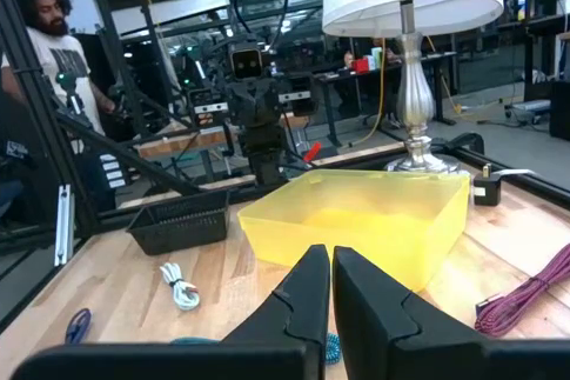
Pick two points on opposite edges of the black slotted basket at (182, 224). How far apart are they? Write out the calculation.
Physical size ≈ 14.8 cm
Opposite edges: (130, 234), (227, 213)
Apparent size = √((227 - 130)² + (234 - 213)²) = 99 px
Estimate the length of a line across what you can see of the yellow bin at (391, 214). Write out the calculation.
Physical size ≈ 27.5 cm
Opposite edges: (241, 224), (461, 233)
Apparent size = √((461 - 241)² + (233 - 224)²) = 220 px
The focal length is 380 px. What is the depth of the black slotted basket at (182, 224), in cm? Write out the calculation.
Depth = focal length · physical size / apparent size = 380 · 14.8 / 99 = 56.8 cm
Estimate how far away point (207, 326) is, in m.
0.404
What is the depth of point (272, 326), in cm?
6.3
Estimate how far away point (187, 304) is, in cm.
43.7
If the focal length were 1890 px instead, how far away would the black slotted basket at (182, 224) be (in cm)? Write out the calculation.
Depth = focal length · physical size / apparent size = 1890 · 14.8 / 99 = 282.5 cm
